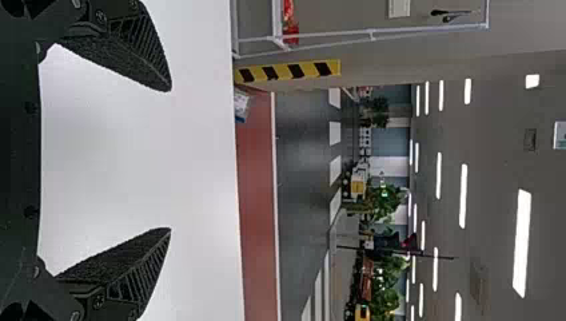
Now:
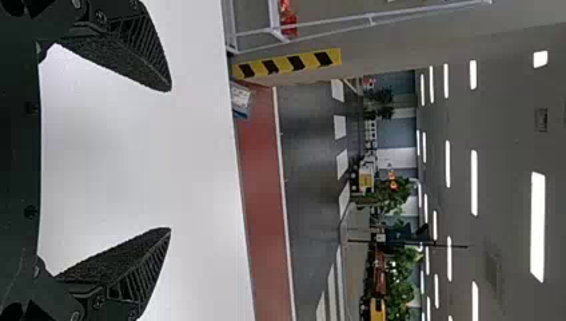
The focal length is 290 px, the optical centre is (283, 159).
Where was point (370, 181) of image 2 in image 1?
[361, 188]
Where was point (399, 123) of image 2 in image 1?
[394, 132]
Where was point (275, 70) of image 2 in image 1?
[275, 76]
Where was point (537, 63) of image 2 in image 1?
[529, 85]
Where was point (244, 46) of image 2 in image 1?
[246, 51]
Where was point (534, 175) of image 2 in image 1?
[521, 193]
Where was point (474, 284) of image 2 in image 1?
[458, 295]
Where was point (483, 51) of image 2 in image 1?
[479, 71]
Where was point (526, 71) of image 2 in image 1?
[518, 92]
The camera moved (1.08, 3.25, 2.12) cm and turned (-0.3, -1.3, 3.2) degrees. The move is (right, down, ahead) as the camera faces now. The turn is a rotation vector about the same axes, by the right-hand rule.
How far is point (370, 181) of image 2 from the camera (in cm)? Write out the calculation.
Same point in image 1: (361, 188)
Lens distortion: small
Corrected for the turn = (361, 188) rotated by (0.3, 1.3, -3.2) degrees = (370, 182)
Disparity in y = 182 − 181 = 1 px, too small to triangulate
Estimated depth ≈ 857.1 cm
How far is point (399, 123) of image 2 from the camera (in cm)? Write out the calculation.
Same point in image 1: (394, 132)
Lens distortion: small
Corrected for the turn = (394, 132) rotated by (0.3, 1.3, -3.2) degrees = (400, 124)
Disparity in x = 400 − 399 = 1 px, too small to triangulate
Estimated depth ≈ 1017.3 cm
